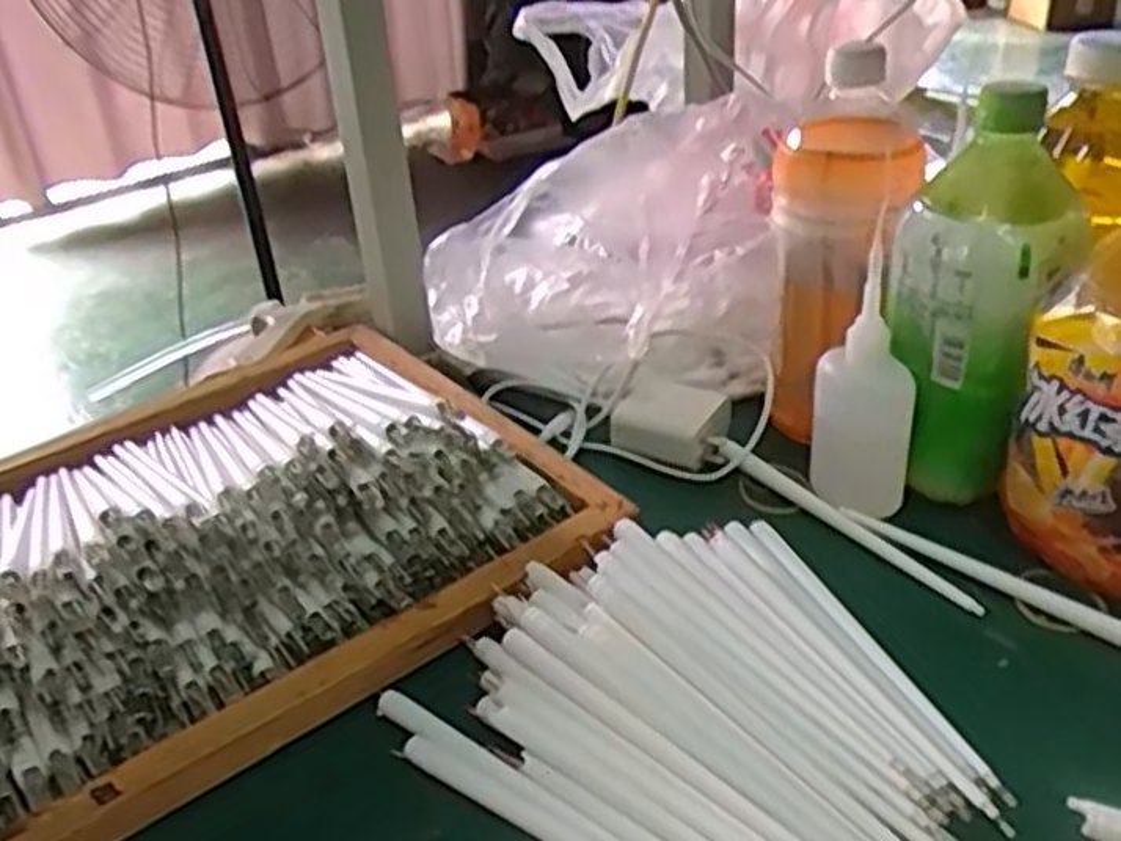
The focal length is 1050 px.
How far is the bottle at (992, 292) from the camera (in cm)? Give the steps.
Edges: (1047, 104), (909, 460)
True span ~ 19.2 cm
Span in the image = sqrt((1047 - 909)**2 + (460 - 104)**2) = 382 px
Distance from the camera = focal length * true span / span in the image = 1050 * 19.2 / 382 = 52.8 cm
